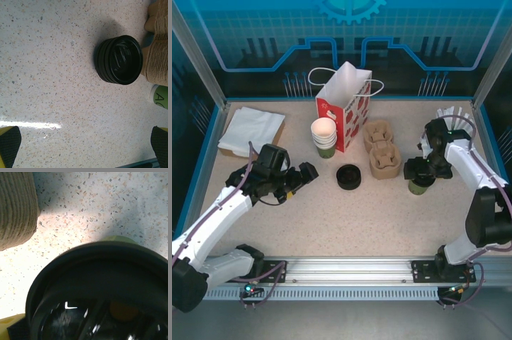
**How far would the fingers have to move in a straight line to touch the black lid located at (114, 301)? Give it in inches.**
1.8 in

